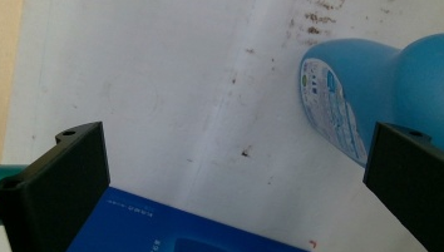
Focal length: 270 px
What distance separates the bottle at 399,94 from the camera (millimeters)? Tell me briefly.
The camera sees the bottle at 399,94 at a depth of 120 millimeters.
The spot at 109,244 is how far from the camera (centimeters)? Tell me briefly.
Relative to the camera, the spot at 109,244 sits at a depth of 22.2 centimeters.
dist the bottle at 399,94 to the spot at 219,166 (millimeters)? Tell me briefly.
Straight-line distance, the bottle at 399,94 to the spot at 219,166: 196 millimeters.
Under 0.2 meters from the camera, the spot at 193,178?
Nope
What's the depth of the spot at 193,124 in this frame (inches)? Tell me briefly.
The spot at 193,124 has a depth from the camera of 10.9 inches.
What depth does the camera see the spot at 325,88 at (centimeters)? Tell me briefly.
The depth of the spot at 325,88 is 19.5 centimeters.
